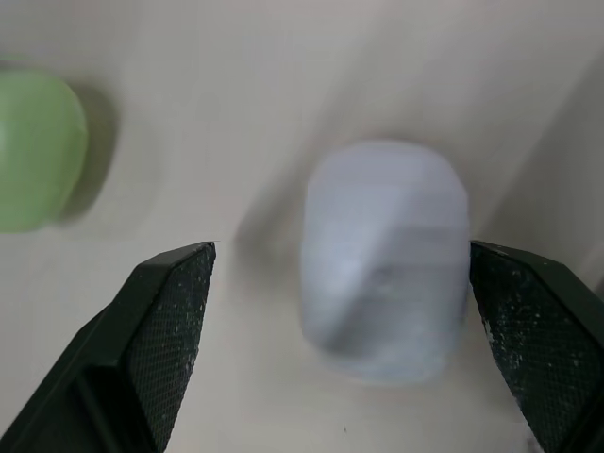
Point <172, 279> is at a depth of 73 millimetres.
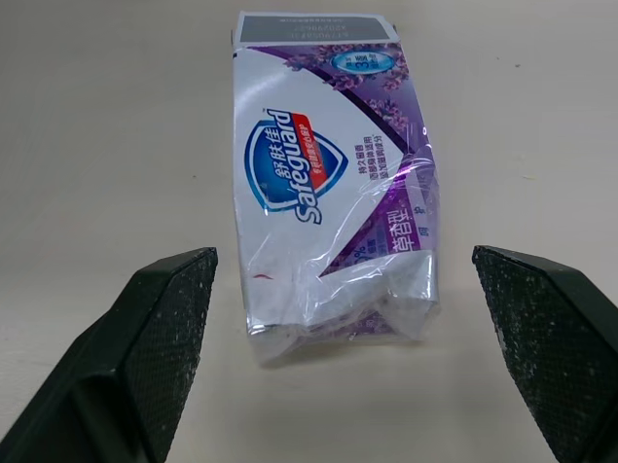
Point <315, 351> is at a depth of 118 millimetres.
